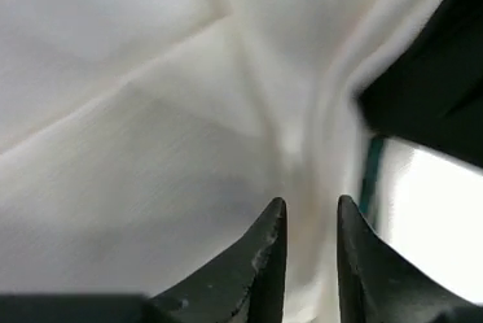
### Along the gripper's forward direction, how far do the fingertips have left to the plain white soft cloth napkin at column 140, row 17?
19 mm

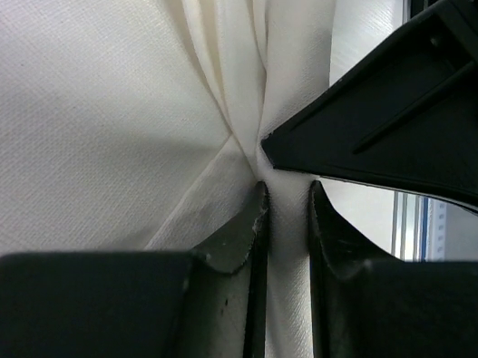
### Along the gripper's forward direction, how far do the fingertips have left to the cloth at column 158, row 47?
17 mm

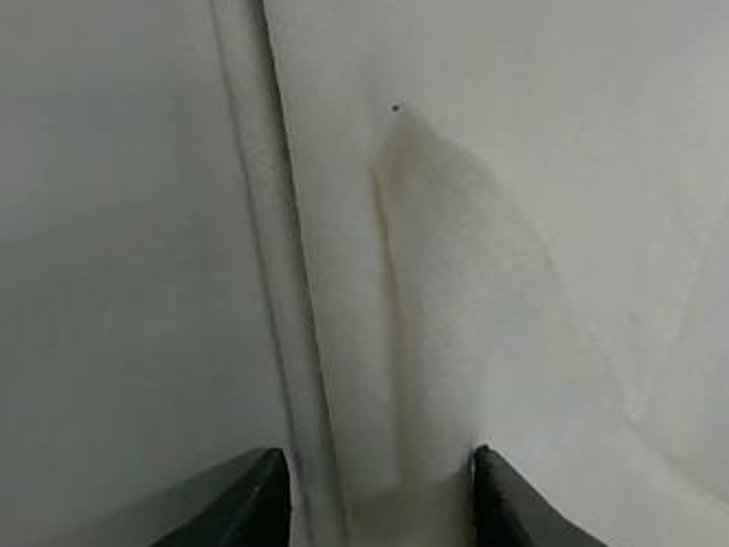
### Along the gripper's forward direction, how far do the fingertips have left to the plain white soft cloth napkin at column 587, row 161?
77 mm

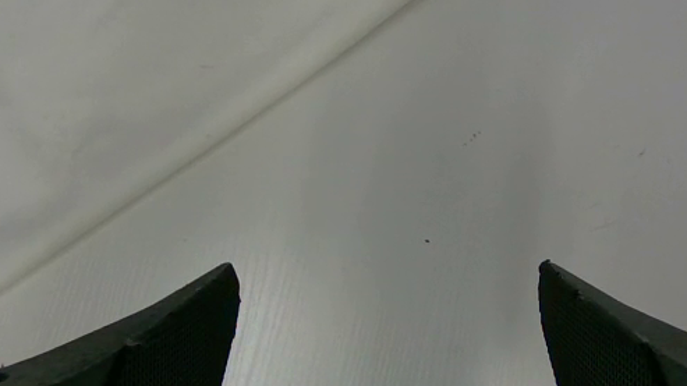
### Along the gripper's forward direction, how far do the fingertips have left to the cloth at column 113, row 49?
250 mm

